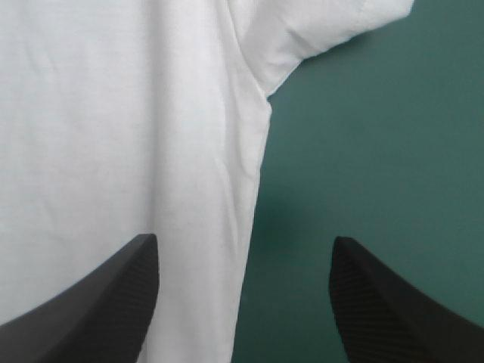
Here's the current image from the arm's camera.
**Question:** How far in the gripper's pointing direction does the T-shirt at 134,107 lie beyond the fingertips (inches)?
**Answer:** 3

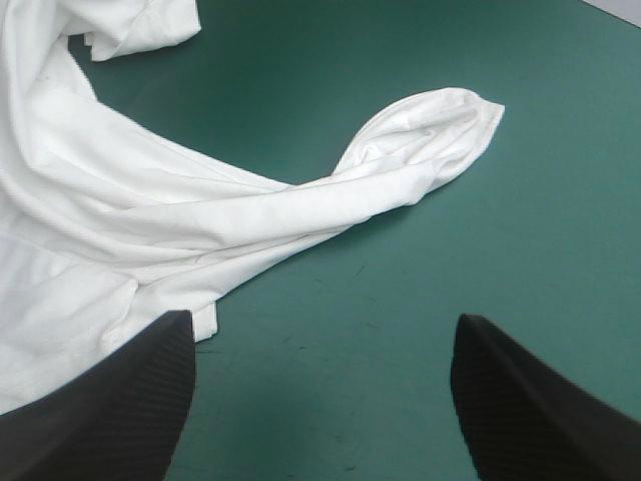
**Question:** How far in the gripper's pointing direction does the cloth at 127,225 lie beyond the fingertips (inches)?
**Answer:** 11

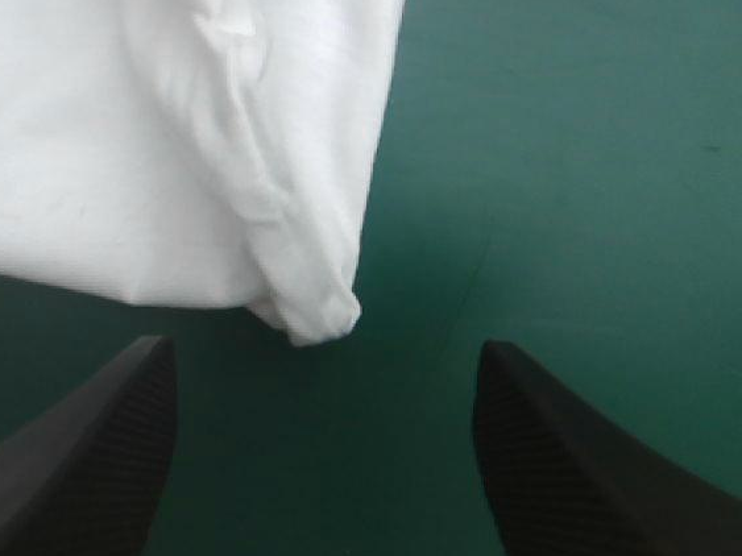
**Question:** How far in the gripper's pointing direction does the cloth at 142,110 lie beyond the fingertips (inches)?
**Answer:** 2

